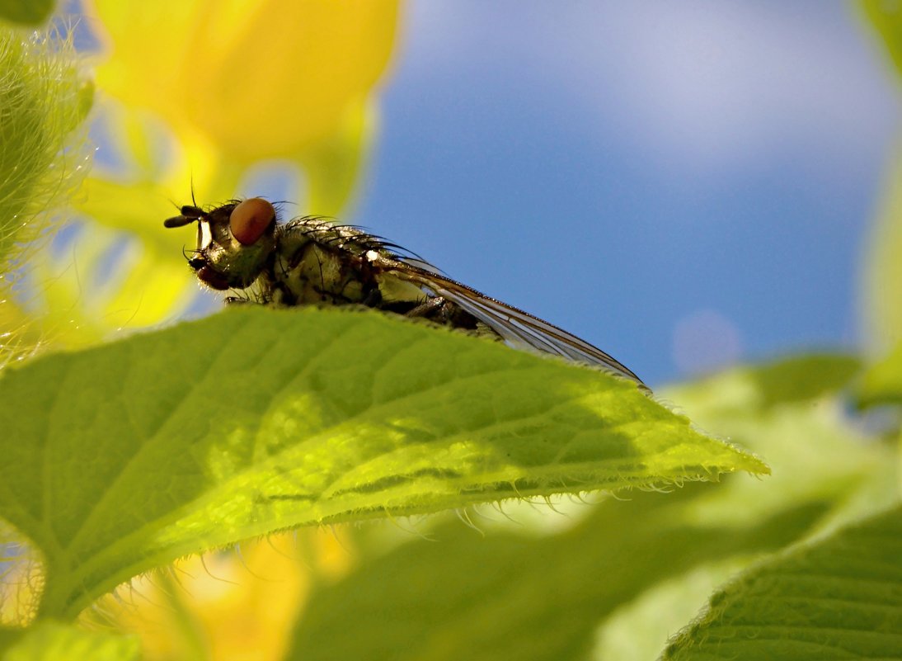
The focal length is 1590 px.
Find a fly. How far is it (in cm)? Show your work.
Pixel: (354, 277)
Opposite edges: (163, 223), (643, 385)
Apparent span = sqrt((643 - 163)^2 + (385 - 223)^2) = 507 px
True span ≈ 1.0 cm
Distance from the camera = focal length * true span / apparent span = 1590 * 1.0 / 507 = 3.1 cm
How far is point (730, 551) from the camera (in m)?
0.033
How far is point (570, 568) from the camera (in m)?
0.033
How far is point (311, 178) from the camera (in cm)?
3.8
